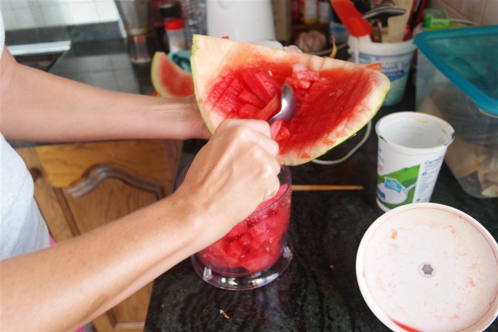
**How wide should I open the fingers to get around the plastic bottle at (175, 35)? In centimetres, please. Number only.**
3.6

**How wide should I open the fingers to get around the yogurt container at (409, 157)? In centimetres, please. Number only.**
8.5

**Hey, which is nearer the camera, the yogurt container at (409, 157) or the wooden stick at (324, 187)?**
yogurt container

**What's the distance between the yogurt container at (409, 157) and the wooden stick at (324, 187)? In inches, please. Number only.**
6.0

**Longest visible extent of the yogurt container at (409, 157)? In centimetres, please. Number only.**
13.1

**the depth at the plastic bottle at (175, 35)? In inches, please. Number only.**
49.2

